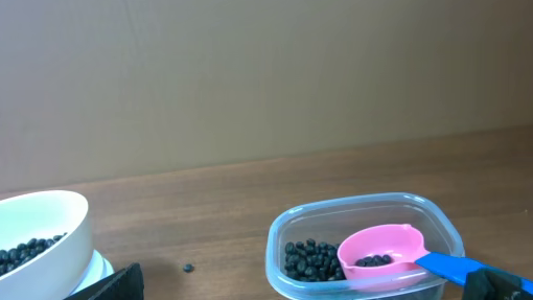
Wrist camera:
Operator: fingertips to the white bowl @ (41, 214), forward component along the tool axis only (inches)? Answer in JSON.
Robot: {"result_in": 9}
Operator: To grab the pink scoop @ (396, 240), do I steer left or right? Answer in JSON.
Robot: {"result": "right"}
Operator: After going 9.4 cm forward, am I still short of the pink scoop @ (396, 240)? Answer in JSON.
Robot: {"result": true}
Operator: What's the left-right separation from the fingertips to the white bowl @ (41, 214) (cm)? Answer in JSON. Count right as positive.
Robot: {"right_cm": -30}
